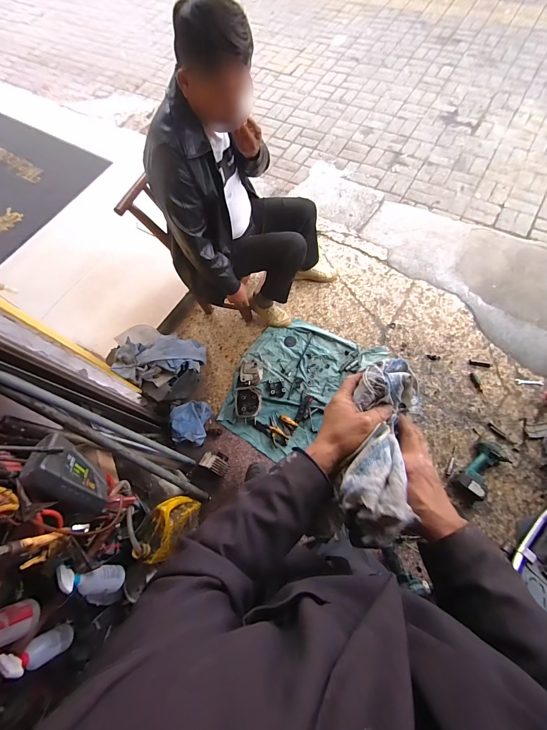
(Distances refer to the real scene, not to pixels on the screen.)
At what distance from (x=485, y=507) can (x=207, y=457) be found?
1.215 metres

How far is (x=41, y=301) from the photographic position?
1.724 metres

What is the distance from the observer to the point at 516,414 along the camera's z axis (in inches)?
56.94

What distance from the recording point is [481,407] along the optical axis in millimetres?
1471

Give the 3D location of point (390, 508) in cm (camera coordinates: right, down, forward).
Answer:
(12.3, 15.1, 32.2)

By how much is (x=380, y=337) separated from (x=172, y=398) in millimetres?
1114

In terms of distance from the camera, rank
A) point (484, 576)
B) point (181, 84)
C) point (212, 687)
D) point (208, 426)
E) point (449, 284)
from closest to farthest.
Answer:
point (212, 687)
point (484, 576)
point (181, 84)
point (208, 426)
point (449, 284)

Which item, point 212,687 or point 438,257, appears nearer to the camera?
point 212,687

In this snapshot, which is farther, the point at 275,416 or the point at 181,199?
the point at 275,416

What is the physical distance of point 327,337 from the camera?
64.51 inches

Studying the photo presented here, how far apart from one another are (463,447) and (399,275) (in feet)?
3.208

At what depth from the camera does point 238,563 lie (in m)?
0.323

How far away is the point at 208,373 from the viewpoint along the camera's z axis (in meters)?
1.607

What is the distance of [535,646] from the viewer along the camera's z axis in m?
0.289

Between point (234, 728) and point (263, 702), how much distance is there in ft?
0.068

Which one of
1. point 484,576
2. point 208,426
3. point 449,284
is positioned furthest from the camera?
point 449,284

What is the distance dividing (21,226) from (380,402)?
270.5cm

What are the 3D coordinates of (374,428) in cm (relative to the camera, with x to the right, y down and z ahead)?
(13.1, 8.2, 39.5)

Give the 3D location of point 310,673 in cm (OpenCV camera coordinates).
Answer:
(2.1, 17.3, 17.2)

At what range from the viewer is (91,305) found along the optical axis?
1723 millimetres

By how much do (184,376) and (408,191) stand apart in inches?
83.27

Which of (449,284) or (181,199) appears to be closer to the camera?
(181,199)

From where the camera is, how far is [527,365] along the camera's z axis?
158.7 cm
